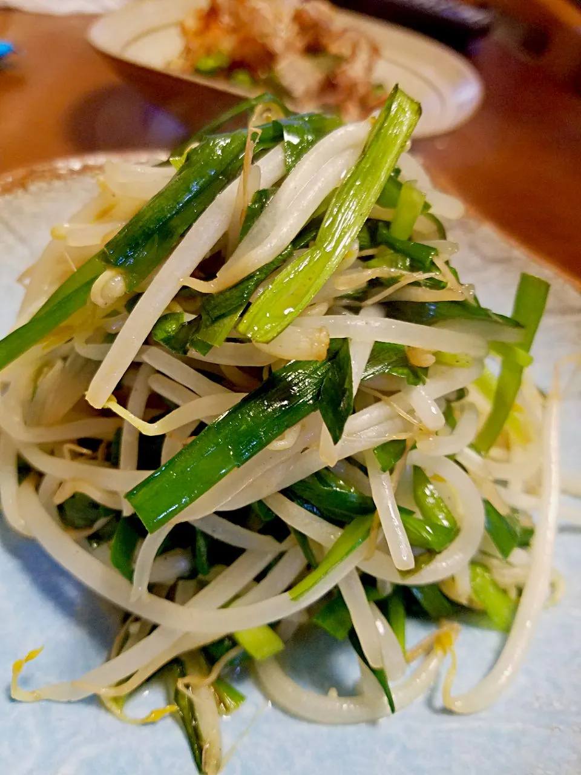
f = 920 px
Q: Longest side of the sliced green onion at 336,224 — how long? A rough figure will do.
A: around 43 mm
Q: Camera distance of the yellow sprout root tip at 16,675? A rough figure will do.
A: 142 mm or so.
